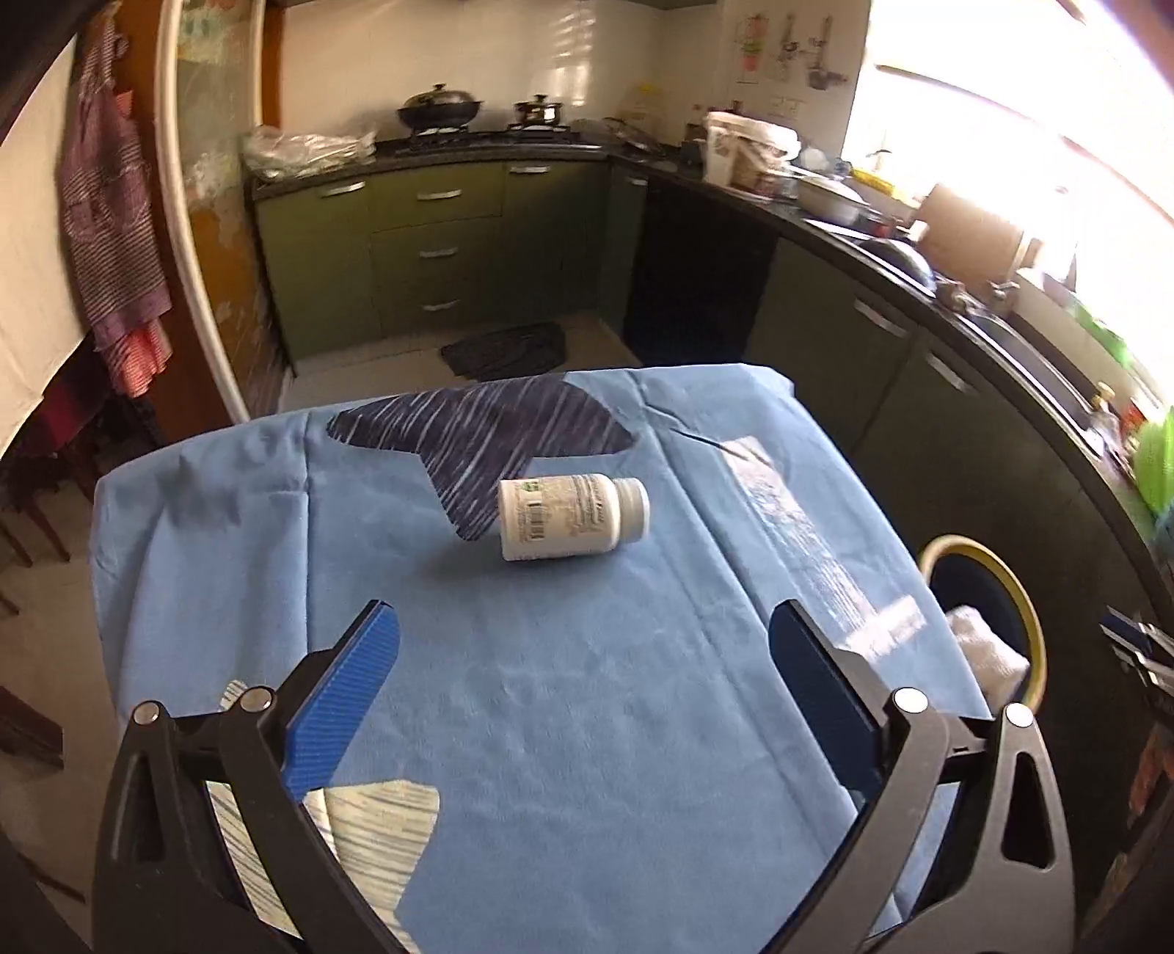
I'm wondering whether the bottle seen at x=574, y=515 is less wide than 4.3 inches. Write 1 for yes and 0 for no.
1
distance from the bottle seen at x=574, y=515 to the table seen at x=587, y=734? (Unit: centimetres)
11.7 centimetres
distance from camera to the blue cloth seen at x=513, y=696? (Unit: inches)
8.4 inches
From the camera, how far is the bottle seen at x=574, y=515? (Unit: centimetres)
24.5 centimetres
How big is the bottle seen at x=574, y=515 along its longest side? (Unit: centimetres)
8.8 centimetres
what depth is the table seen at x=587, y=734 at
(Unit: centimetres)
20.2 centimetres
